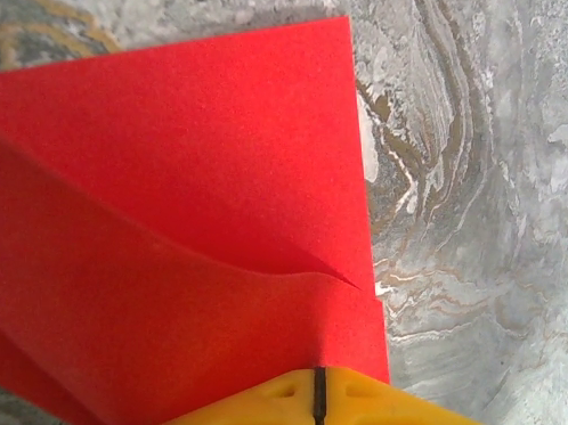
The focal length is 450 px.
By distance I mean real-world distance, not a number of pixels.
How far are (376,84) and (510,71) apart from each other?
0.060 meters

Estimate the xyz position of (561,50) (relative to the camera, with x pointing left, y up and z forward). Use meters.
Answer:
(-0.094, 0.055, 0.145)

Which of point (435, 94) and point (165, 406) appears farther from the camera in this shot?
point (435, 94)

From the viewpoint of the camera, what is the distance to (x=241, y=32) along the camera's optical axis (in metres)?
0.065

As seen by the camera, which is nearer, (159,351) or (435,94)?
(159,351)

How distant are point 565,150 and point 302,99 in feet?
0.471

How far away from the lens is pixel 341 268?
0.093 meters

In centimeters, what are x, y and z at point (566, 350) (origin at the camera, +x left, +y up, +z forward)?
(-16.5, -8.1, 24.7)

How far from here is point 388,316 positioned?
0.355 feet

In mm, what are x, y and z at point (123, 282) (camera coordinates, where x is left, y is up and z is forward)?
(22, -10, 64)

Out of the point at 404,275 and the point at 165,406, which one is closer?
the point at 165,406

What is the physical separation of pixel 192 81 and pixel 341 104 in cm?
2.9

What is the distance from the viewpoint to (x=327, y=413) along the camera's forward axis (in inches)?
2.73

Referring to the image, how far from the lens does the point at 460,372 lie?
0.481 feet

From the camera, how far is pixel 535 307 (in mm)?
188

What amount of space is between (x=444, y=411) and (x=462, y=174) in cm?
6.9

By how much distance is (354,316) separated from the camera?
0.323 ft

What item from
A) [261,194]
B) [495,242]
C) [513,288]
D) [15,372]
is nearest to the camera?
[15,372]

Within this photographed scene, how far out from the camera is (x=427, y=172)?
4.16 inches

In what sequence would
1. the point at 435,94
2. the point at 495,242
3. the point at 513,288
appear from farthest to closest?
the point at 513,288, the point at 495,242, the point at 435,94

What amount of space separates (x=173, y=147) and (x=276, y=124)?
0.018 meters

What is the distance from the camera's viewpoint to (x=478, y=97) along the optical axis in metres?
0.114

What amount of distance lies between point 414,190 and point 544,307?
138 mm
